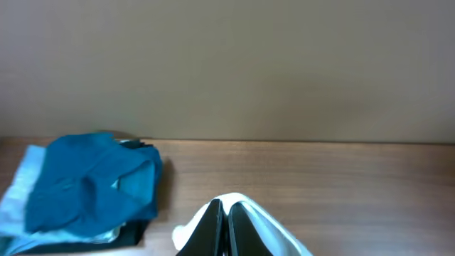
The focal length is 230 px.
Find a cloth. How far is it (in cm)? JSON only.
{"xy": [87, 161], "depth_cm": 51.1}
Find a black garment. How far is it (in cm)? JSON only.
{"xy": [133, 230], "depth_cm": 49.4}
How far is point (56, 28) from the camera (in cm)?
36.1
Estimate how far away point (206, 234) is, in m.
0.065
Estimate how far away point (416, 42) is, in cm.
37.3
